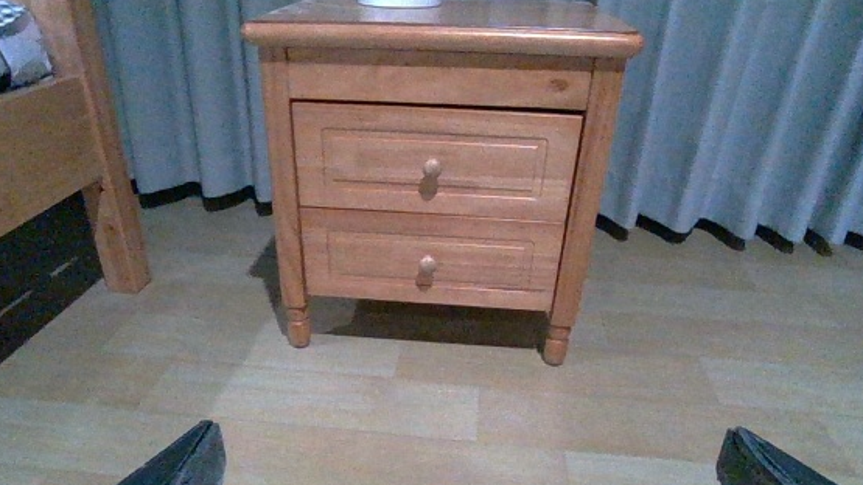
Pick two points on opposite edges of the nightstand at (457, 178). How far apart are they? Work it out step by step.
True size ≈ 42.8 cm
Endpoints: (271, 169), (600, 186)
Size in the image = √((600 − 271)² + (186 − 169)²) = 329 px
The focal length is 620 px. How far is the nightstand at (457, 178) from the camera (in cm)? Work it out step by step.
Depth = focal length × true size ÷ size in the image = 620 × 42.8 ÷ 329 = 80.7 cm
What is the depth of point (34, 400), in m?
0.89
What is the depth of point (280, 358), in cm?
100.2
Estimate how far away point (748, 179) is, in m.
1.22
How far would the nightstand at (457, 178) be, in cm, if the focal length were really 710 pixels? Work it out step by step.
Depth = focal length × true size ÷ size in the image = 710 × 42.8 ÷ 329 = 92.4 cm
